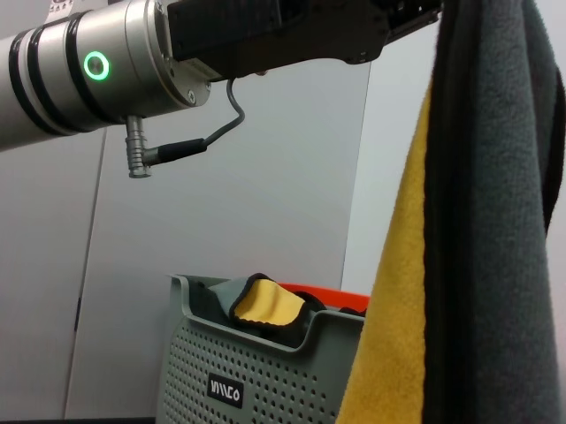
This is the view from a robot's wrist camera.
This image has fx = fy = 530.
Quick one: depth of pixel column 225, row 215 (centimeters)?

Approximately 76.9 centimeters

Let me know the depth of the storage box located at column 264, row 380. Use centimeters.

Approximately 46.4 centimeters

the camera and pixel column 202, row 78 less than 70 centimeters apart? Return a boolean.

True

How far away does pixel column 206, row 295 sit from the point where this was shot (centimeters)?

Approximately 58.0 centimeters

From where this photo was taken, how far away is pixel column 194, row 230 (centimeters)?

Approximately 74.6 centimeters

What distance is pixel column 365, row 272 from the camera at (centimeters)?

Approximately 82.5 centimeters

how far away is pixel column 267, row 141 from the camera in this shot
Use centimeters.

Approximately 80.1 centimeters

